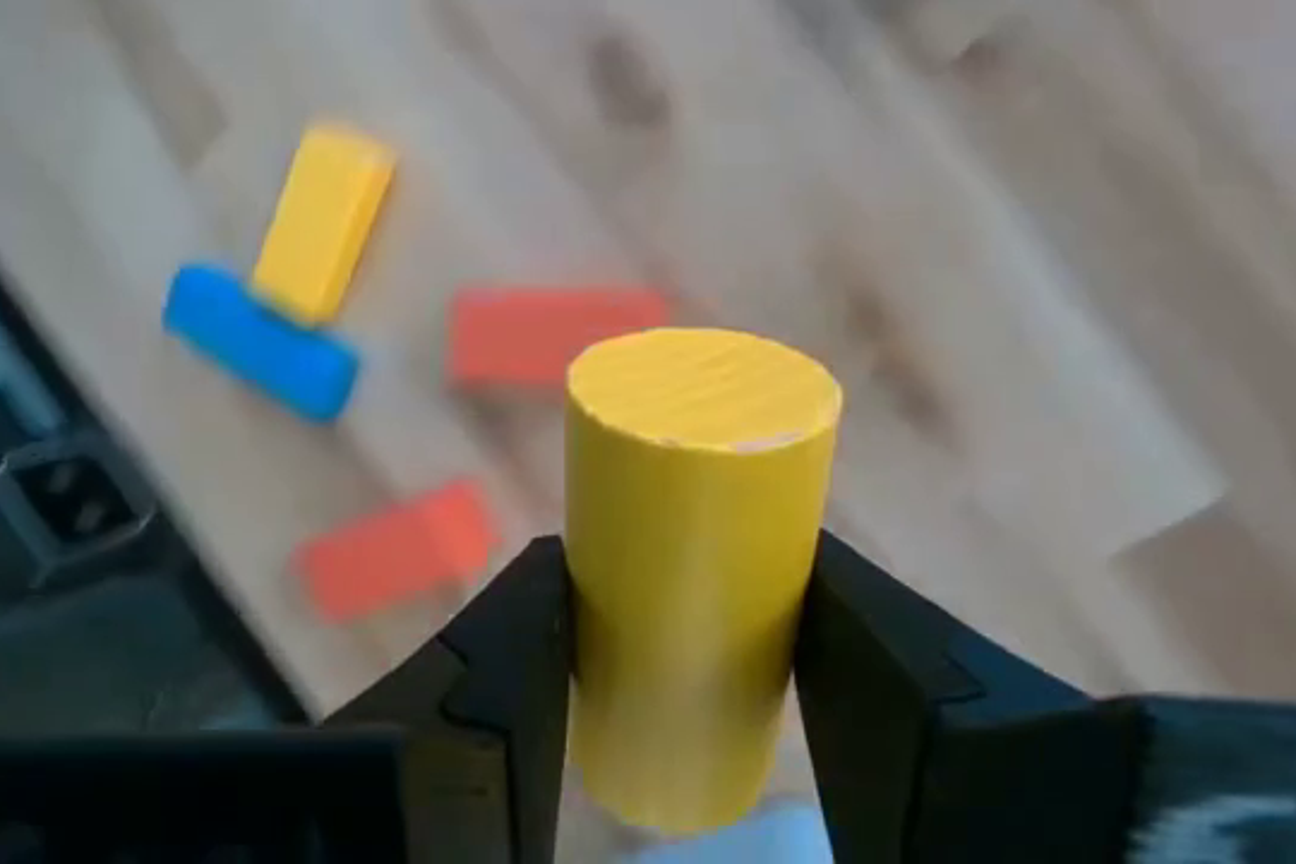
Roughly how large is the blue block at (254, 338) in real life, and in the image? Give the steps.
Actual size ≈ 7.7 cm
Edges: (172, 287), (347, 395)
Size in the image = √((347 − 172)² + (395 − 287)²) = 206 px
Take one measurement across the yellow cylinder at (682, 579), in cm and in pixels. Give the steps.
Actual size ≈ 2.7 cm
Edges: (573, 578), (804, 582)
Size in the image = √((804 − 573)² + (582 − 578)²) = 231 px
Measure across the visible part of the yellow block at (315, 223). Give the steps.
Actual size ≈ 3.2 cm
Edges: (277, 208), (364, 242)
Size in the image = √((364 − 277)² + (242 − 208)²) = 93 px
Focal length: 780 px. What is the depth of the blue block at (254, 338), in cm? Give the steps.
Distance = focal length × actual size / size in the image = 780 × 7.7 / 206 = 29.2 cm
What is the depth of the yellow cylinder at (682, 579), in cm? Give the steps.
Distance = focal length × actual size / size in the image = 780 × 2.7 / 231 = 9.1 cm
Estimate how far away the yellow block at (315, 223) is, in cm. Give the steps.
Distance = focal length × actual size / size in the image = 780 × 3.2 / 93 = 26.8 cm
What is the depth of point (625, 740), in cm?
9.7
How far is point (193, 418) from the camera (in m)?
0.31
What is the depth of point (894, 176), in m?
0.23
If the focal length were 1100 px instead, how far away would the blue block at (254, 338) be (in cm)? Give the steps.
Distance = focal length × actual size / size in the image = 1100 × 7.7 / 206 = 41.1 cm
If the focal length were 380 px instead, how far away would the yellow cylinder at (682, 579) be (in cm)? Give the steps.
Distance = focal length × actual size / size in the image = 380 × 2.7 / 231 = 4.4 cm
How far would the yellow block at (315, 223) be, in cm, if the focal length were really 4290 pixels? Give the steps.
Distance = focal length × actual size / size in the image = 4290 × 3.2 / 93 = 147.6 cm
